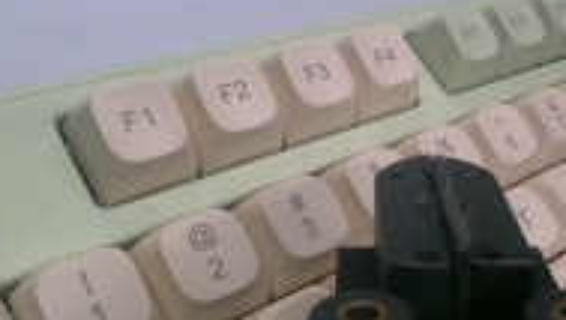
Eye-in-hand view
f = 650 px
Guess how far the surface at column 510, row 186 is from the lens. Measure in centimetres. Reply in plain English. Seen from the camera, the surface at column 510, row 186 lies at a depth of 14.4 centimetres.
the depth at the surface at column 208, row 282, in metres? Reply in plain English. Looking through the camera, the surface at column 208, row 282 is about 0.103 metres away.
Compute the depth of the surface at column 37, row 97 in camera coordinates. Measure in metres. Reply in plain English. The estimated depth of the surface at column 37, row 97 from the camera is 0.121 metres.
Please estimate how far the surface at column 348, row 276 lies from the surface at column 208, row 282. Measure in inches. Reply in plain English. A string stretched from the surface at column 348, row 276 to the surface at column 208, row 282 would measure 1.0 inches.
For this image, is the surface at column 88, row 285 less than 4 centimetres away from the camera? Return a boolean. false
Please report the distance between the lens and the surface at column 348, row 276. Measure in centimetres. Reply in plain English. The distance between the lens and the surface at column 348, row 276 is 8.7 centimetres.
